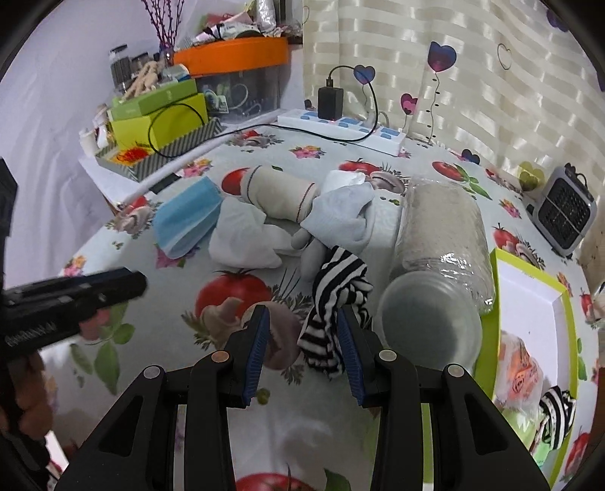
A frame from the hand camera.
### Give the depth of the point at (204, 269) relative to the camera. (Unit: centimetres) Number only.
20.6

### Work out how far the point at (406, 377) is from the camera's viewpoint. (Unit: centimetres) Number only.
6.4

### Find the depth of the point at (400, 311). (Unit: centimetres) Number only.
11.5

### The point at (235, 325) or the point at (180, 389), farther from camera?
point at (235, 325)

### I'm checking: the point at (296, 173) further than 20 cm from the camera?
Yes.

### How far apart, point to point, are the point at (180, 389) and the point at (235, 325)? (Unit: centimetres) Number only.
11.0

### Depth of the point at (433, 178) from the viewer? (Unit: centimetres) Number only.
31.9

